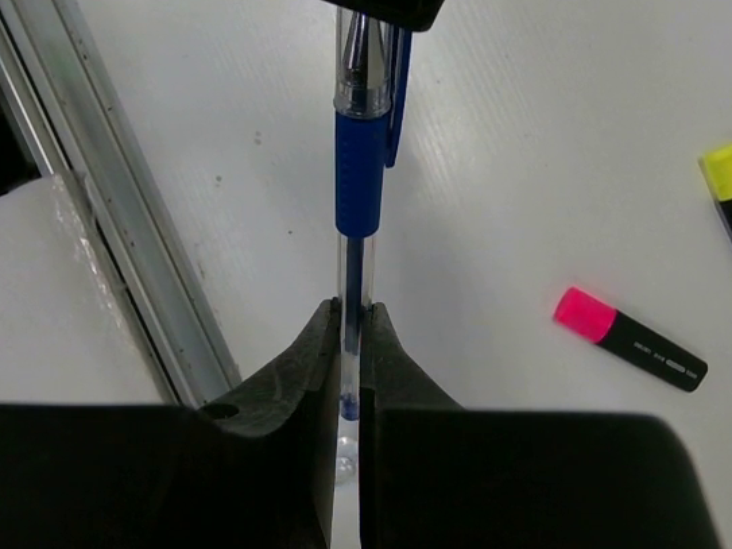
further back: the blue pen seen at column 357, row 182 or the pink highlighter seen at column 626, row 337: the pink highlighter
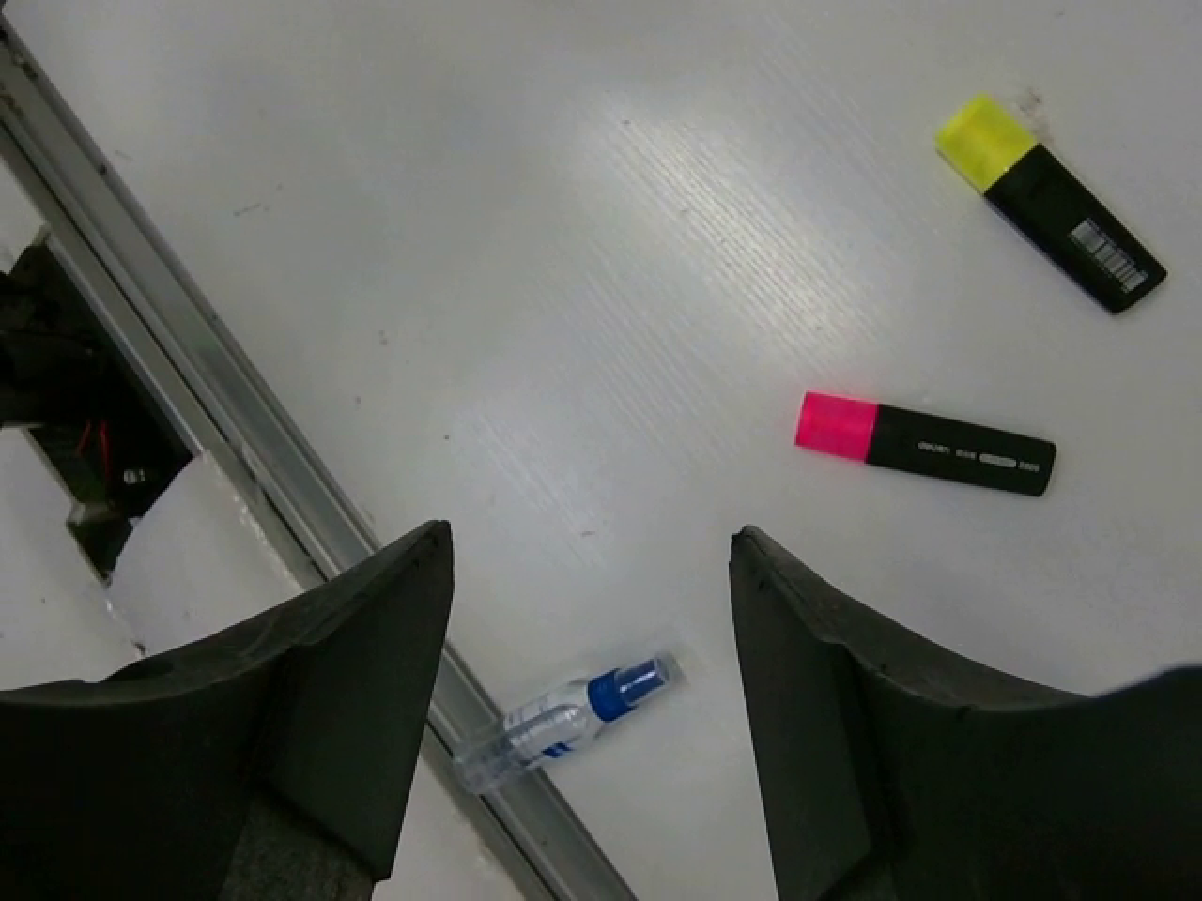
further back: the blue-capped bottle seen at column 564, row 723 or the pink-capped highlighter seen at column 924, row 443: the blue-capped bottle
